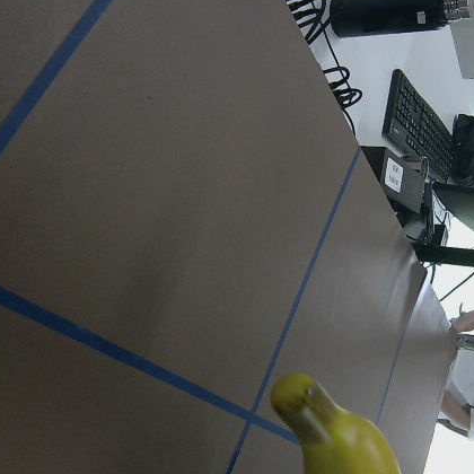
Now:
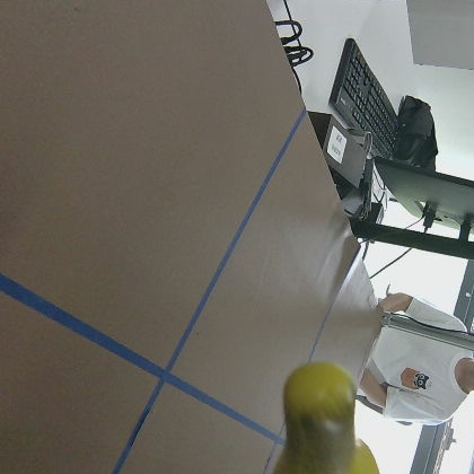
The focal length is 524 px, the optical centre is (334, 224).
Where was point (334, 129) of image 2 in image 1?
[390, 160]
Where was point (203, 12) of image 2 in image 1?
[258, 77]
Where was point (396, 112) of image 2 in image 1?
[450, 132]
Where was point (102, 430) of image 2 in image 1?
[199, 473]
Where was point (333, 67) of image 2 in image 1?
[383, 99]
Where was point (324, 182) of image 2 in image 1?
[384, 214]
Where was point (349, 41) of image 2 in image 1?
[396, 72]
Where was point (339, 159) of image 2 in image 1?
[397, 188]
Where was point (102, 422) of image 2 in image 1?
[198, 466]
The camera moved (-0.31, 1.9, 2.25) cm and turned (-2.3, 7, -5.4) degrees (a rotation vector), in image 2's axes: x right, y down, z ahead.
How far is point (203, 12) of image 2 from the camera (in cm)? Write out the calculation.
Same point in image 1: (258, 77)
Lens distortion: small
With the camera's turn undone = (258, 77) rotated by (2.3, -7, 5.4) degrees = (206, 40)
Parallax in y = 40 − 12 = 28 px
Pixels from centre = 40 − 224 = -184 px
Depth = (focal length × move down − pixels from centre × move ahead) / parallax = (524 × 1.9 − (-184) × 2.25) / 28 = (995.6 − (-414)) / 28 = 1409.6 / 28 = 50.3 cm
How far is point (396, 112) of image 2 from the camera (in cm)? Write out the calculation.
Same point in image 1: (450, 132)
Lens distortion: small
With the camera's turn undone = (450, 132) rotated by (2.3, -7, 5.4) degrees = (394, 120)
Parallax in y = 120 − 112 = 8 px, too small to triangulate
Depth by eye ≈ 147.6 cm
